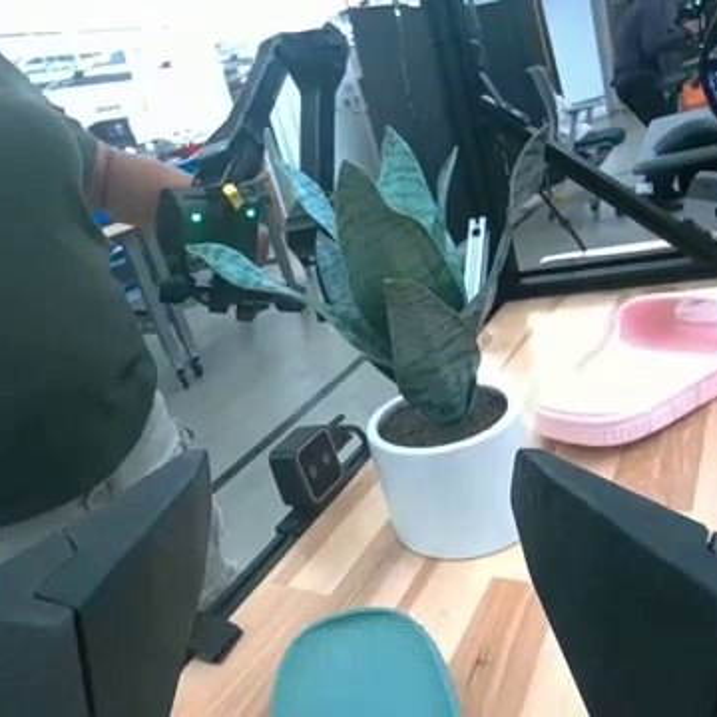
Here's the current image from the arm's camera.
[INFO] the white pot at [449, 480] left/right from fingers (cm; use signs: + is right): +7
[INFO] the potted plant at [401, 307] distance (gripper tips) (cm): 22
[INFO] end effector to the white pot at [449, 480] axial (cm): 22
[INFO] fingers-to-white pot at [449, 480] vertical offset, gripper frame (cm; count up as positive): -13
